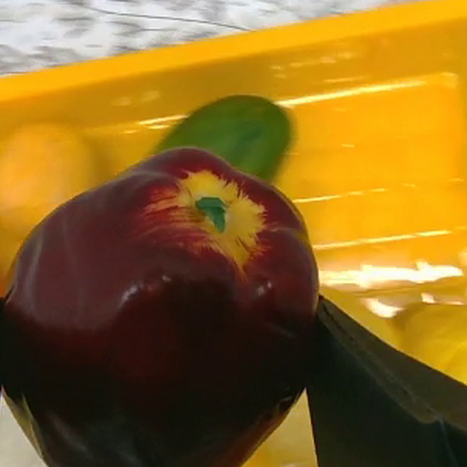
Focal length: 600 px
<question>Where the yellow tray near <427, 160> is the reference, is the red fruit near <161, 296> right or left of it in the photo?</question>
<answer>Left.</answer>
<question>Can you confirm whether the red fruit near <161, 296> is narrower than 2 in? Yes or no?</question>
<answer>No.</answer>
<question>The red fruit near <161, 296> is where the yellow tray near <427, 160> needs to go. Does it have to move closer to the camera or farther from the camera?</question>
<answer>Closer.</answer>
<question>Going by the picture alone, is the yellow tray near <427, 160> up or down from the red fruit near <161, 296>? One word.</question>
<answer>Up.</answer>
